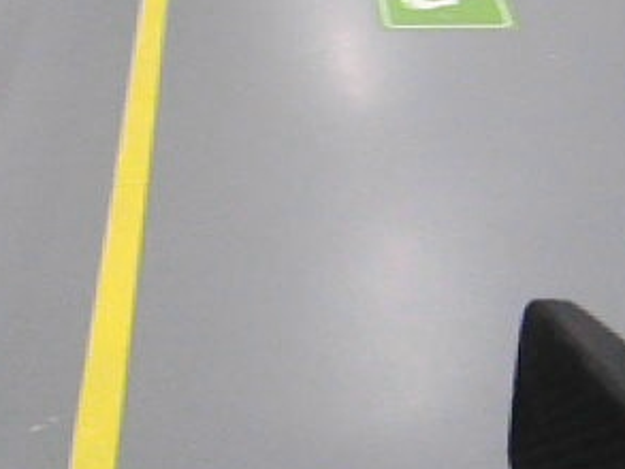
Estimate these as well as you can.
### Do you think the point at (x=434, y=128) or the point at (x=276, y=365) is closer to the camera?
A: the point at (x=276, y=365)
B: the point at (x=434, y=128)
A: the point at (x=276, y=365)

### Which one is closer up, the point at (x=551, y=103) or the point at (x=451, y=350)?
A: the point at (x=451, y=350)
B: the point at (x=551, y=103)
A: the point at (x=451, y=350)

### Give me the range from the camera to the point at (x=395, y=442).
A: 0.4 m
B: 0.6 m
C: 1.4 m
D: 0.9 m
C: 1.4 m

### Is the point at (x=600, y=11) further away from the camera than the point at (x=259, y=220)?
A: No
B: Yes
B: Yes

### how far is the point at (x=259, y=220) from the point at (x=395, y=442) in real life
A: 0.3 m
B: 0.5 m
B: 0.5 m

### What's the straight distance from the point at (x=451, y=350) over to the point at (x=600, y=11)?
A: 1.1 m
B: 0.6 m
A: 1.1 m

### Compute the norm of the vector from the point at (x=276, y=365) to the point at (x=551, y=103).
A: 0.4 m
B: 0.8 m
B: 0.8 m

